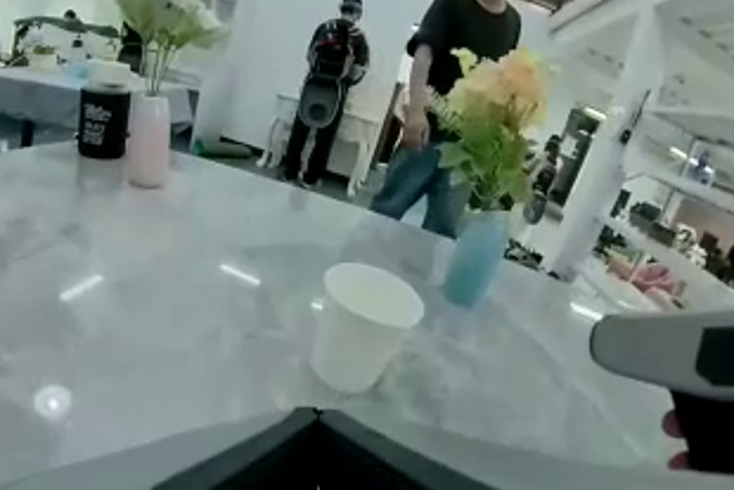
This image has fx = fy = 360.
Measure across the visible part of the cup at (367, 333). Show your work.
True size ≈ 5.8 cm
Endpoints: (322, 311), (401, 350)
Size in the image = sqrt((401 - 322)^2 + (350 - 311)^2) = 88 px
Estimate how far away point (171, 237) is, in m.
0.37
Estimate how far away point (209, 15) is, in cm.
45.6
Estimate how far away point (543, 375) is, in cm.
31.8
